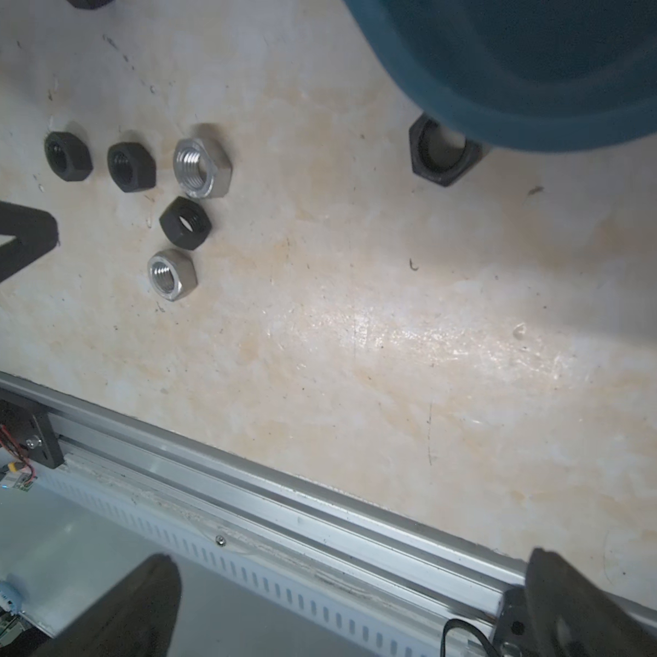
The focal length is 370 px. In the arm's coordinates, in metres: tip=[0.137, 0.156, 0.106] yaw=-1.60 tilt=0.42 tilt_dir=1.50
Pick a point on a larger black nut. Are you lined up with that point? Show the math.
Larger black nut: at (424, 171)
Going straight down, the gripper lands at: (439, 378)
Gap right in the picture ≈ -0.011 m
Gap up in the picture ≈ 0.085 m
Picture right, in the arm's axes = (cos(yaw), sin(yaw)) = (cos(-1.60), sin(-1.60)) = (-0.029, -1.000)
Picture up, in the arm's axes = (-sin(yaw), cos(yaw)) = (1.000, -0.029)
Move = gap right * picture right + gap up * picture up = -0.011 * (-0.029, -1.000) + 0.085 * (1.000, -0.029) = (0.085, 0.009) m
Goal = tip + move = (0.137, 0.156) + (0.085, 0.009) = (0.222, 0.165) m
Length of the move = sqrt(0.085^2 + 0.009^2) = 0.085 m
Lined up (within 0.02 m)? 0.085 >= 0.02, so no
